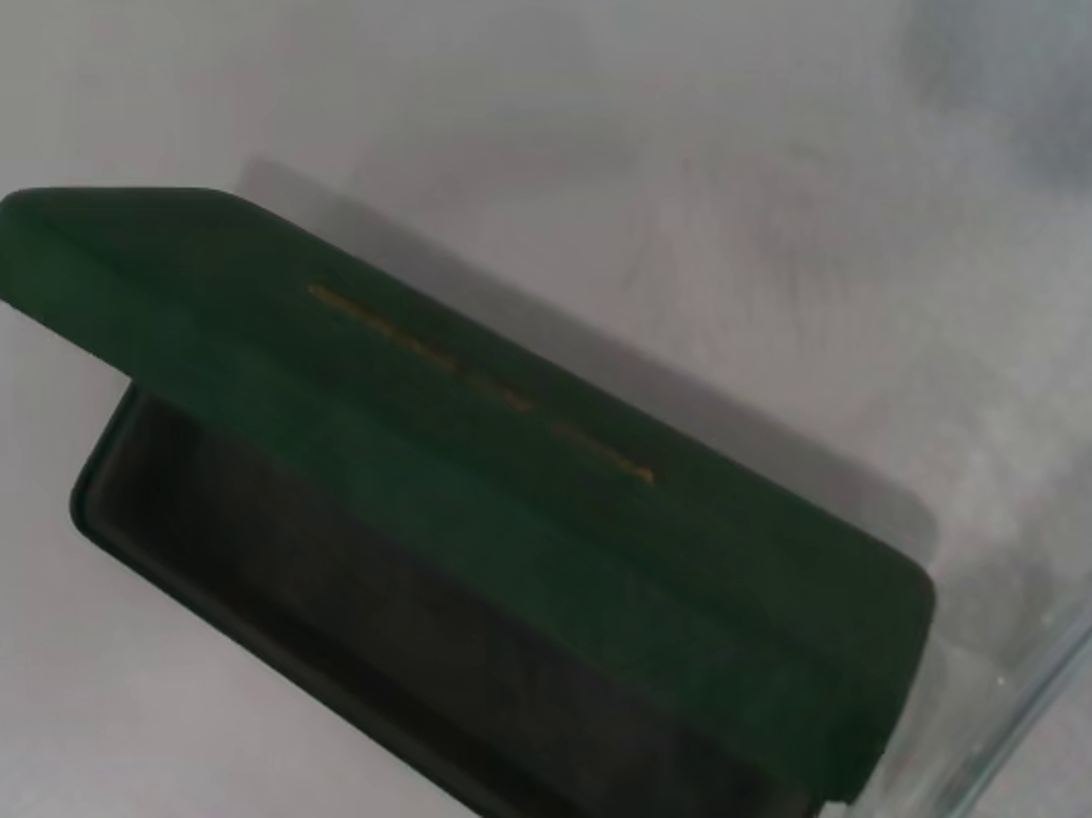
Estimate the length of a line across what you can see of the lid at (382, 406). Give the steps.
Actual span ~ 15.9 cm
Opposite edges: (13, 195), (901, 702)
Span in pixels = sqrt((901 - 13)**2 + (702 - 195)**2) = 1023 px
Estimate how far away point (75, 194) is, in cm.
22.1
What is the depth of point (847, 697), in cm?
16.3
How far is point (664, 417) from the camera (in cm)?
24.7
